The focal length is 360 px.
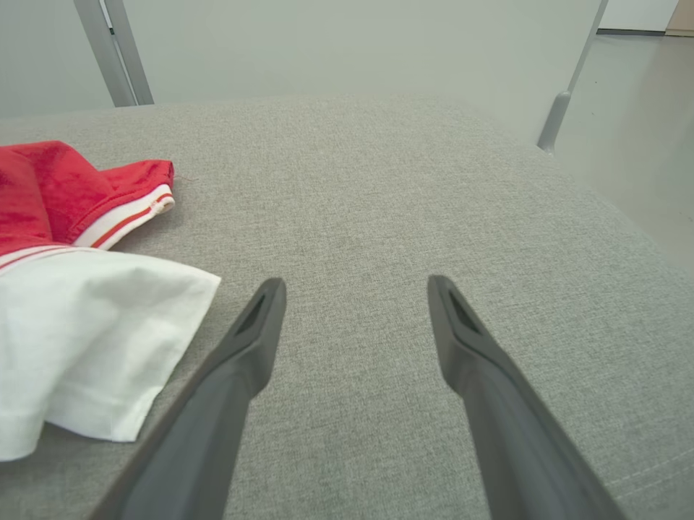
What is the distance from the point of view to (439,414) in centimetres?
16.7

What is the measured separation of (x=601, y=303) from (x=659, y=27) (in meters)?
4.229

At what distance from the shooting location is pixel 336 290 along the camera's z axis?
0.207 meters

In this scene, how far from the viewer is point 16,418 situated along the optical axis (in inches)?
4.69

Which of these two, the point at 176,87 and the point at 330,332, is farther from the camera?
the point at 176,87

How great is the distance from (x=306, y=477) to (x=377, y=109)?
1.216 feet

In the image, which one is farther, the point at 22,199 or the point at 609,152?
the point at 609,152

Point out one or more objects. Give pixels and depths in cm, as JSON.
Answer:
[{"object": "plain pale wall", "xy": [350, 43], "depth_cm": 70.4}]

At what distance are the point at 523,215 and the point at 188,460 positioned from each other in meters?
0.273

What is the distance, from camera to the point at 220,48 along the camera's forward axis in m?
0.658

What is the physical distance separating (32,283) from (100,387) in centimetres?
5.1

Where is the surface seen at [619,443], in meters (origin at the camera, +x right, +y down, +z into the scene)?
(0.131, 0.088, 0.167)

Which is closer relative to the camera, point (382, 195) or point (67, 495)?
point (67, 495)

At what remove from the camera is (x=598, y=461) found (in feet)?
0.529

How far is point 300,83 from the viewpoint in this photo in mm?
734

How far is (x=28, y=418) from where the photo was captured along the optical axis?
0.121m

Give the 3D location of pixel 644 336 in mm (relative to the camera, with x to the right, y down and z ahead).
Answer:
(173, 45, 203)

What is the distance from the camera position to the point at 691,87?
6.899 ft
